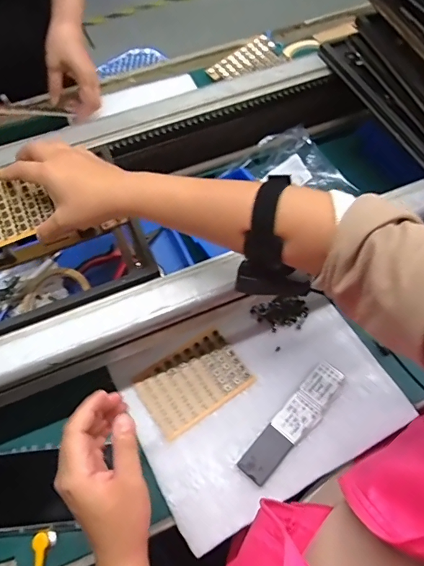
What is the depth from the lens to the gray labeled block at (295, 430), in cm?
47.4
